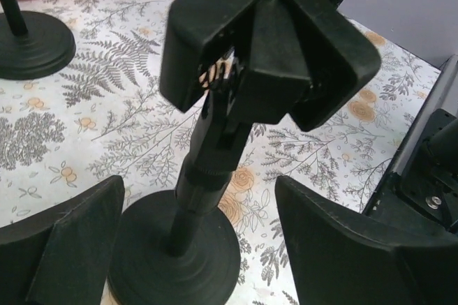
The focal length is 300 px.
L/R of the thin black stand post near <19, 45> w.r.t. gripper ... Left.
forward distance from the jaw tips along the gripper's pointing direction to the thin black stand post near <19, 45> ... 21 cm.
